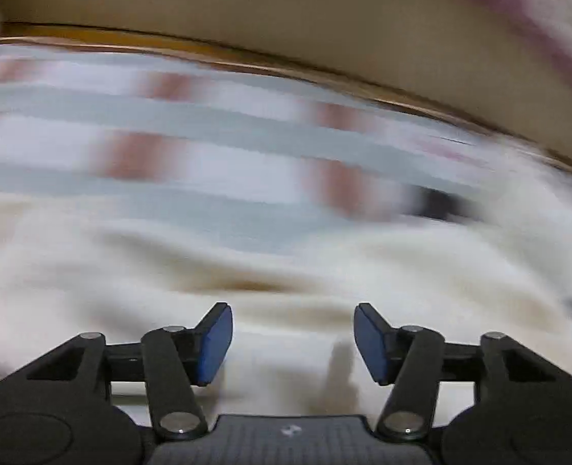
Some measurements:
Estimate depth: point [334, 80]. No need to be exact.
~0.51m.
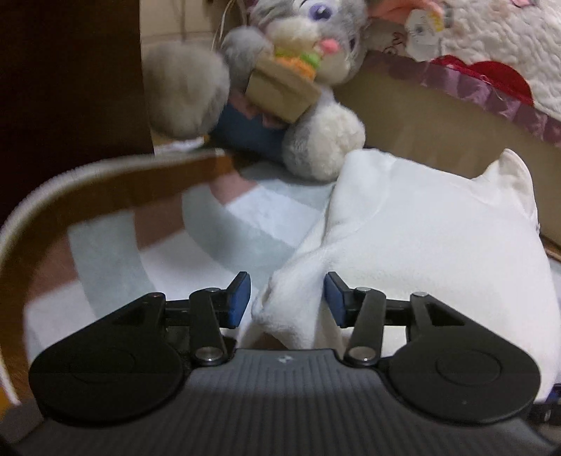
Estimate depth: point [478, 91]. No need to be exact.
~0.30m.
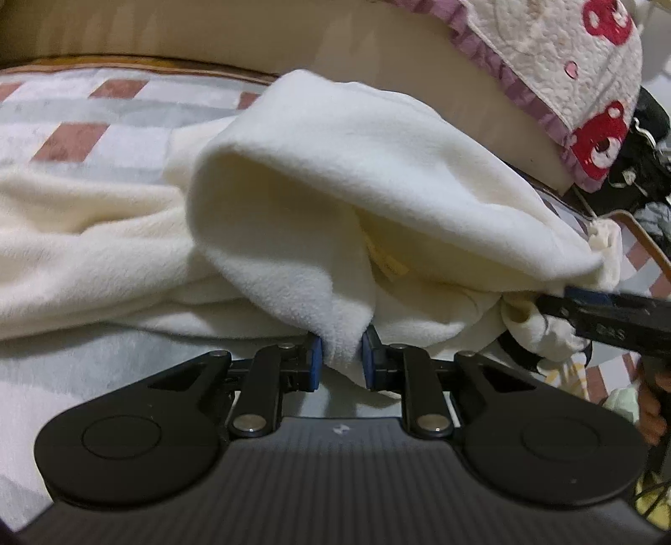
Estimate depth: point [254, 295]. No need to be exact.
~0.13m.
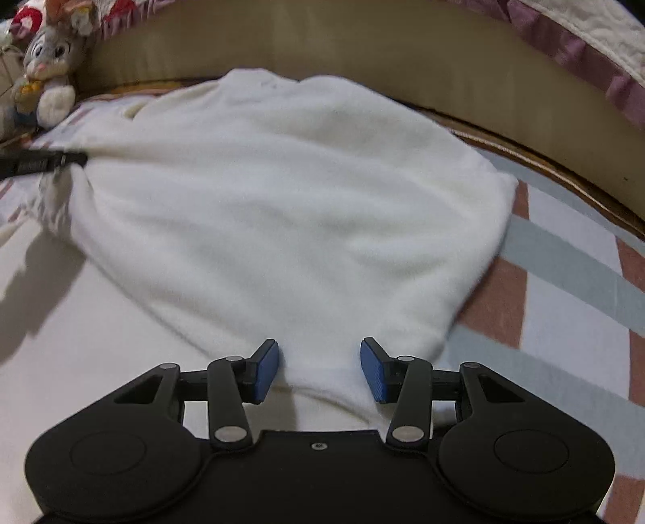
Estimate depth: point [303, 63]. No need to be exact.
~0.36m.
